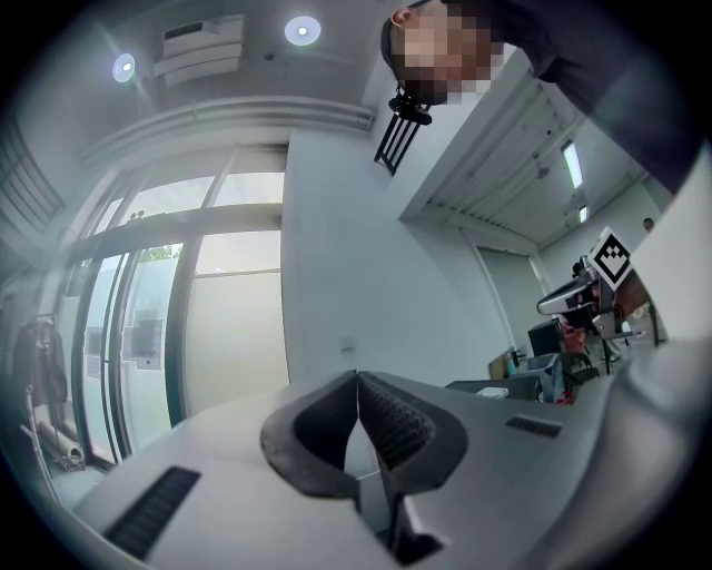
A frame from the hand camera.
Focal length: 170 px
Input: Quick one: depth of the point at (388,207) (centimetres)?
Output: Somewhere near 183.0 cm.
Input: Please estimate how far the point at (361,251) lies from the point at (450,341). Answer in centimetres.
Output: Roughly 112.0 cm.
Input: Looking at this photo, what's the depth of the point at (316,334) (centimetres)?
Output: 104.0 cm or so.
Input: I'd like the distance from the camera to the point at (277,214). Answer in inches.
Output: 67.4 in, roughly.
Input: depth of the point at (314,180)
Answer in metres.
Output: It's 1.662 m away.
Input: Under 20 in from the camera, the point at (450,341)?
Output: Nope
